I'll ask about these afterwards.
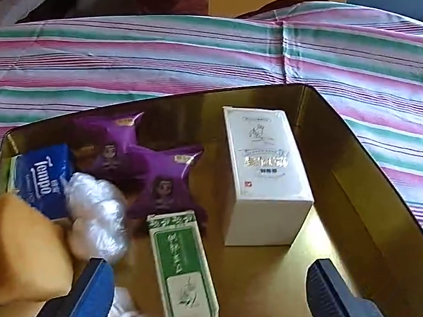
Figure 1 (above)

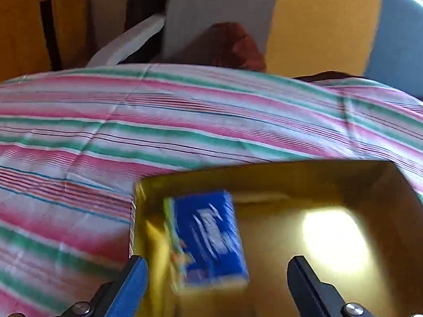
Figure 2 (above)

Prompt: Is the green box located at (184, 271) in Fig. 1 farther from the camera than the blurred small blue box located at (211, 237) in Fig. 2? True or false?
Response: True

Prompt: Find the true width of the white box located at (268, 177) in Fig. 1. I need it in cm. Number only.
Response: 5

